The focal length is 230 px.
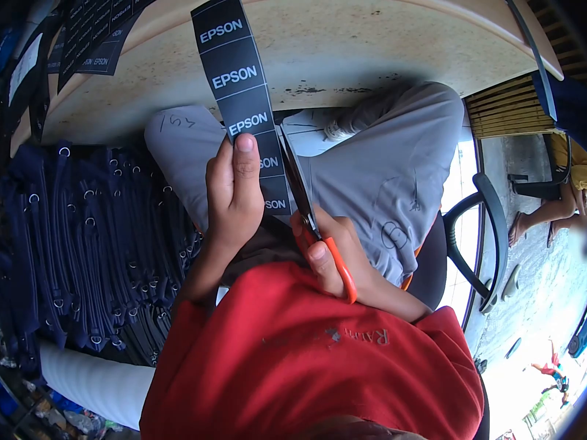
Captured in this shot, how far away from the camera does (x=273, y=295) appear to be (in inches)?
11.10

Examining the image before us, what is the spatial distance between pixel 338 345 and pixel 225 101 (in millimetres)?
252

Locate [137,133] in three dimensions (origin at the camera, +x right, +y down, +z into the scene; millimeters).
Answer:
(-448, -253, 501)

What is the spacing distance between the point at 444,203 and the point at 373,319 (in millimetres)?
914

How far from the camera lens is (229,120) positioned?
0.151 meters

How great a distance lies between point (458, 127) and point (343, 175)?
272 mm

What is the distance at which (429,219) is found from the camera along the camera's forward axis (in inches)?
13.28

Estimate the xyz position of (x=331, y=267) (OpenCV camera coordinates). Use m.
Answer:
(0.033, 0.042, 0.194)

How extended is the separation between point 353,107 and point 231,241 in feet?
1.967

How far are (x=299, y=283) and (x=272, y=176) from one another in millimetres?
167

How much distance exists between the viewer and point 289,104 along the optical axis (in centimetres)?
63.3

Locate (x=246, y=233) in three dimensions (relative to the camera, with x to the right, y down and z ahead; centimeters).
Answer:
(-4.5, 1.3, 21.3)

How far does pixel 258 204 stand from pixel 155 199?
49.8cm

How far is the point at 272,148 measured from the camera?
0.181 m

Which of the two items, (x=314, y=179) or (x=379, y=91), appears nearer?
(x=314, y=179)

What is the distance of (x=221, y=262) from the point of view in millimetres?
241

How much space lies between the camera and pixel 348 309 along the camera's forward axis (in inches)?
10.93

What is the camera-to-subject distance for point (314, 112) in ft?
2.734

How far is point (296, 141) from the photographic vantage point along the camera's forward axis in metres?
0.846
